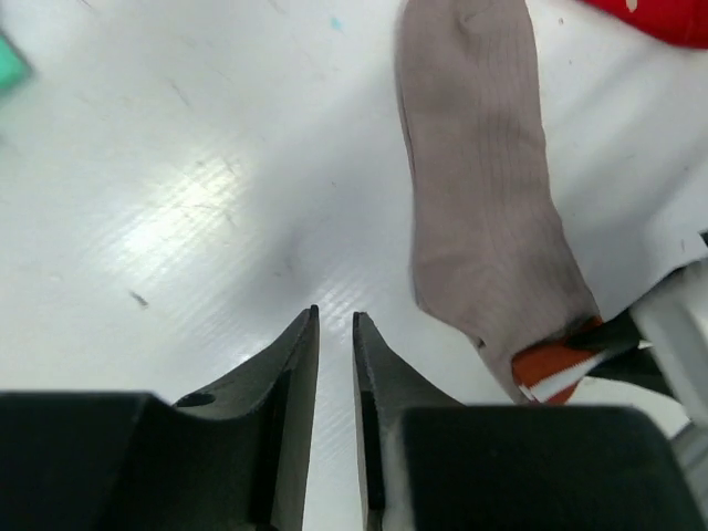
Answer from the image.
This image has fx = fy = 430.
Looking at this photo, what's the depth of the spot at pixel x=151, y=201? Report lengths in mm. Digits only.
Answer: 218
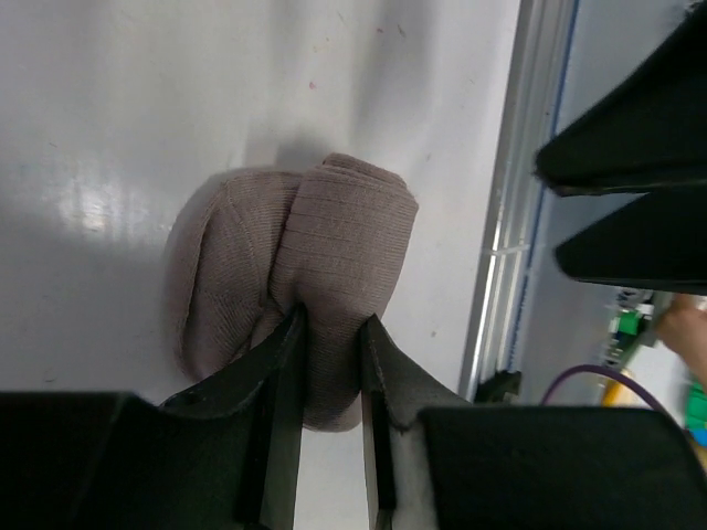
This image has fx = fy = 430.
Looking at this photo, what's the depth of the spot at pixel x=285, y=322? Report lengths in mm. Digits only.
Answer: 122
